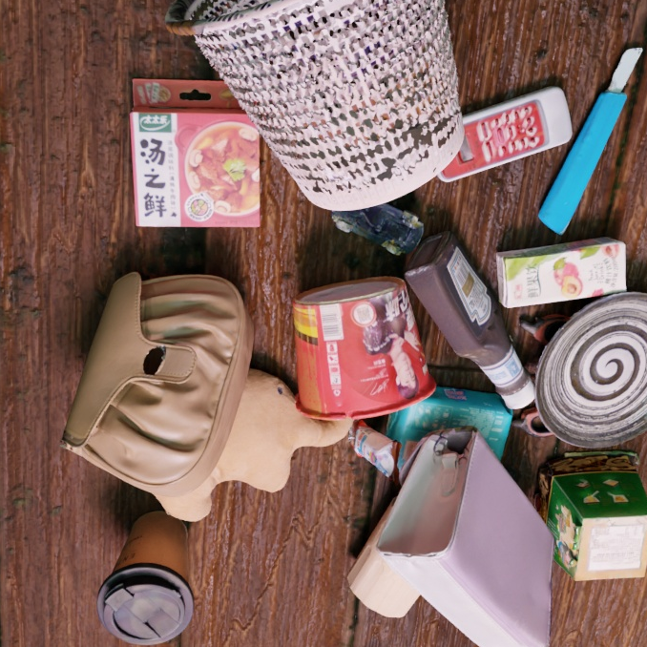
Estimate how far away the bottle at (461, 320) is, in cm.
86.8
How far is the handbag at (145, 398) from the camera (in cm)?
79.8
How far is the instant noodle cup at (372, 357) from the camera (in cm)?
83.4
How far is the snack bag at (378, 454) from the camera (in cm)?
89.5
